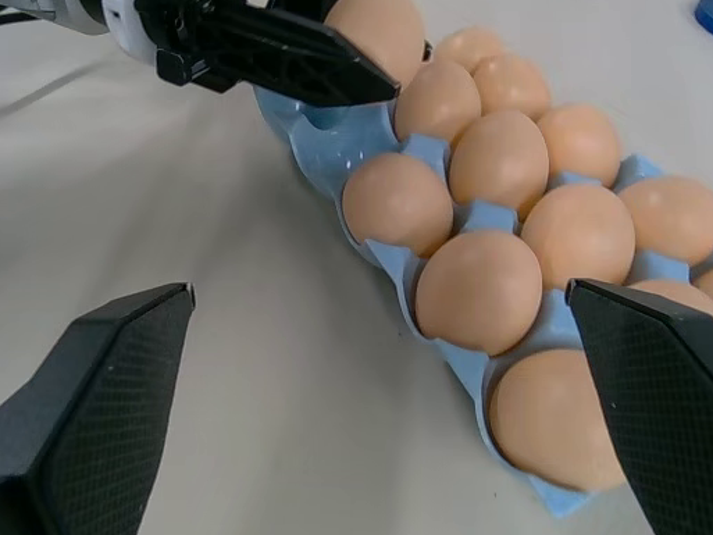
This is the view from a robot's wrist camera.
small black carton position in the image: can't see any small black carton
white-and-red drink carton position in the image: not in frame
the spot at [217, 10] / the light blue egg carton near [469, 364] distance: 0.147 m
